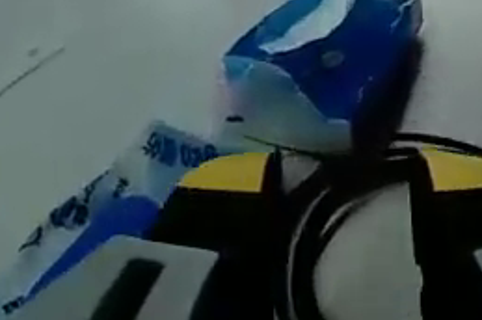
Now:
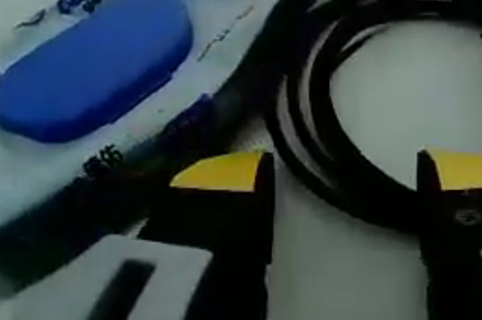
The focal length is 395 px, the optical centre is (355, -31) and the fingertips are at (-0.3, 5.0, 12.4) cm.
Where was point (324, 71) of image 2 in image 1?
[308, 260]
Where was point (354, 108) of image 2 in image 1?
[337, 292]
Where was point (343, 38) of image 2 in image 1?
[323, 219]
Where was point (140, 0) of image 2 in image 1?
[122, 213]
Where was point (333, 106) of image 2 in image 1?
[316, 296]
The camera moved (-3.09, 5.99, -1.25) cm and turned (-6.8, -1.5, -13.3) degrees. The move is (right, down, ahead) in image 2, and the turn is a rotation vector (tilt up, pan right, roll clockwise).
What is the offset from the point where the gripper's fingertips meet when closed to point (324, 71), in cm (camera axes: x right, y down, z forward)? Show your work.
In image 1: (308, 260)
Lens distortion: too large to triangulate
Estimated depth ≈ 15.7 cm
Right of the camera ≈ -1.3 cm
Down from the camera ≈ 4.2 cm
From the fingertips = (right, down, depth) - fingertips = (-1.3, 4.2, 15.7) - (-0.3, 5.0, 12.4) = (-1.0, -0.8, 3.3) cm
Would the fingertips close on that exact spot? no
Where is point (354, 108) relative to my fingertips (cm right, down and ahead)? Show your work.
In image 1: (337, 292)
Lens distortion: too large to triangulate
Estimated depth ≈ 15.1 cm
Right of the camera ≈ 0.0 cm
Down from the camera ≈ 5.6 cm
From the fingertips = (right, down, depth) - fingertips = (0.0, 5.6, 15.1) - (-0.3, 5.0, 12.4) = (0.3, 0.6, 2.7) cm
Would the fingertips close on that exact spot? no
